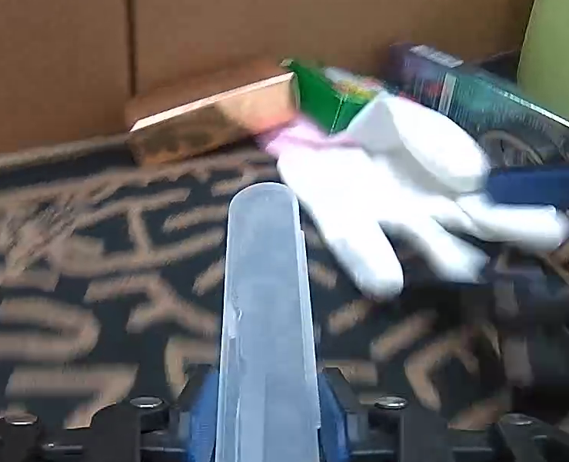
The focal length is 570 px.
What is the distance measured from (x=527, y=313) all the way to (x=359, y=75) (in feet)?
0.679

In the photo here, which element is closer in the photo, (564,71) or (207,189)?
(207,189)

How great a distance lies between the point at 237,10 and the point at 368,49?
0.084 meters

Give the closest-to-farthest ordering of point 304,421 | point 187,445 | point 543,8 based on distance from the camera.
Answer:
point 187,445 < point 304,421 < point 543,8

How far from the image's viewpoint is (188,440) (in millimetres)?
101

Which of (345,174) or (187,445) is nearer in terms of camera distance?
(187,445)

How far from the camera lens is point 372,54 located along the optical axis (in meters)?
0.314

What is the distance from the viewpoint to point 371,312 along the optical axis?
0.199 m

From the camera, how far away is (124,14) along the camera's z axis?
0.244 m

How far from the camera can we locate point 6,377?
0.160 m

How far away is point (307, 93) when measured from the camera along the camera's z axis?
0.912 ft

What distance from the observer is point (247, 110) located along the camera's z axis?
0.870 ft

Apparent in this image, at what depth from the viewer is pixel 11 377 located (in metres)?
0.161

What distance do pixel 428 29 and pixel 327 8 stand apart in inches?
2.81

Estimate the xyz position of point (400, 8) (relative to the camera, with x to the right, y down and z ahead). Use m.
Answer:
(0.066, -0.126, 0.301)

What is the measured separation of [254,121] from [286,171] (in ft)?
0.106

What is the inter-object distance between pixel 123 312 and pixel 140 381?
0.030m

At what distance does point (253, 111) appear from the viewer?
0.874 feet

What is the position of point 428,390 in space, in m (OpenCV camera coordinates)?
(0.046, 0.051, 0.174)

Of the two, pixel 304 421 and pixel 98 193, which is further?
pixel 98 193

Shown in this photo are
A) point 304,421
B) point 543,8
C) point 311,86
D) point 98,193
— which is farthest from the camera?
point 543,8

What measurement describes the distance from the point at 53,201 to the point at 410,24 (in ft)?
0.714

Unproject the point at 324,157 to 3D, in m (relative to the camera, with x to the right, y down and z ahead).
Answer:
(0.018, -0.033, 0.254)
